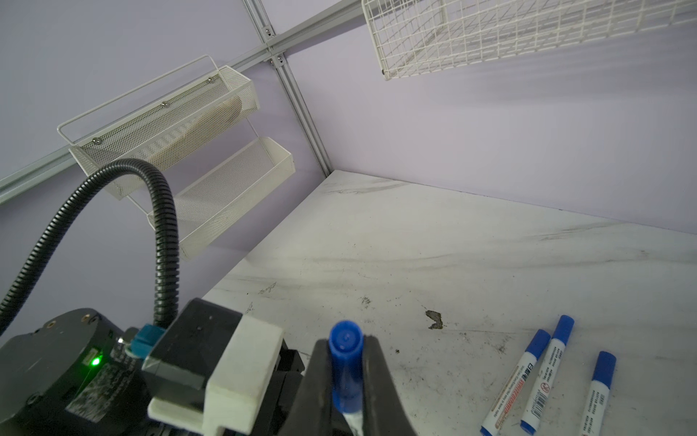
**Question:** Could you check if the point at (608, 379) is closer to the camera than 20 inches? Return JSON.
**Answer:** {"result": true}

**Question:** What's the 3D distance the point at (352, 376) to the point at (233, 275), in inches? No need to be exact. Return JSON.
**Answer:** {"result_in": 26}

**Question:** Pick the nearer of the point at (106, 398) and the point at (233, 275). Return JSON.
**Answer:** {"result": "point at (106, 398)"}

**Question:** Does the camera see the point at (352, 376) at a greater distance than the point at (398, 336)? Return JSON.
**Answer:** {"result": false}

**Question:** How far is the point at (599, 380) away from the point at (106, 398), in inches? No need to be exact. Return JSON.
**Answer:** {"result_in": 17}

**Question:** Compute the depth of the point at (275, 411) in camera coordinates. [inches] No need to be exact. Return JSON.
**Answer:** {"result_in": 6}

